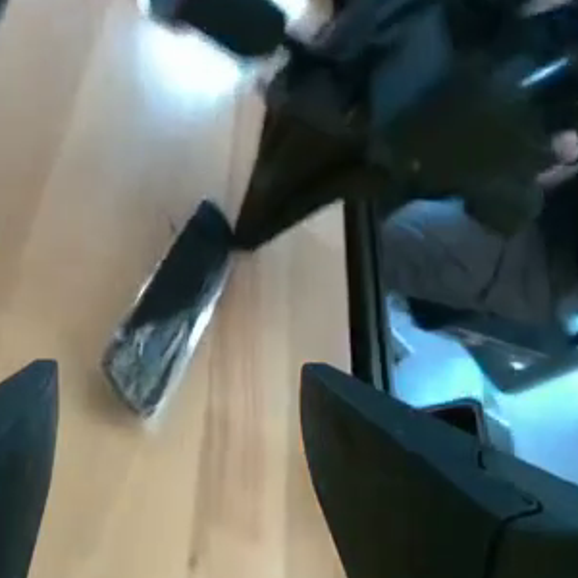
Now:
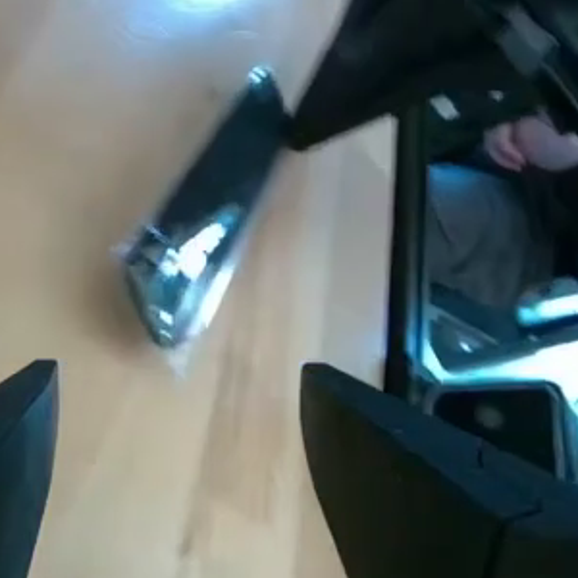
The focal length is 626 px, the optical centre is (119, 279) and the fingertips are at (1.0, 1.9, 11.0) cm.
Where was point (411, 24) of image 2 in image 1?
[298, 156]
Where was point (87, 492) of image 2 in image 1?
[104, 537]
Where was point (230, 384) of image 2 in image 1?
[213, 436]
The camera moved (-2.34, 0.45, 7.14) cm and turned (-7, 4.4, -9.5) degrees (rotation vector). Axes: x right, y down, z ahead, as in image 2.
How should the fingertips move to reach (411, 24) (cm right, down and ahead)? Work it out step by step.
Match in image 1: (298, 156)
Lens distortion: small
With the camera's turn undone = (298, 156) rotated by (7, -4.4, 9.5) degrees = (276, 106)
Shift in x = 276 - 411 = -135 px
Pixels from centre = 276 - 119 = 157 px
Depth = (focal length * move right - pixels from centre * move ahead) / shift = (626 * (-2.34) - 157 * 7.14) / (-135) = (-1464.84 - 1120.98) / (-135) = -2585.82 / (-135) = 19.2 cm
Right of the camera ≈ 9.0 cm
Down from the camera ≈ -7.9 cm
Offset = (right, down, depth) - fingertips = (9.0, -7.9, 19.2) - (1.0, 1.9, 11.0) = (8.0, -9.8, 8.2) cm
Between the fingers? no
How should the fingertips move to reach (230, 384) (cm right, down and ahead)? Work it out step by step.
Match in image 1: (213, 436)
Lens distortion: small
With the camera's turn undone = (213, 436) rotated by (7, -4.4, 9.5) degrees = (143, 365)
Shift in x = 143 - 230 = -87 px
Pixels from centre = 143 - 119 = 24 px
Depth = (focal length * move right - pixels from centre * move ahead) / shift = (626 * (-2.34) - 24 * 7.14) / (-87) = (-1464.84 - 171.36) / (-87) = -1636.2 / (-87) = 18.8 cm
Right of the camera = (x - centre x) * depth / focal length = (230 - 119) * 18.8 / 626 = 3.3 cm
Down from the camera = (y - centre y) * depth / focal length = (384 - 279) * 18.8 / 626 = 3.2 cm
Offset = (right, down, depth) - fingertips = (3.3, 3.2, 18.8) - (1.0, 1.9, 11.0) = (2.3, 1.3, 7.8) cm
Between the fingers? no
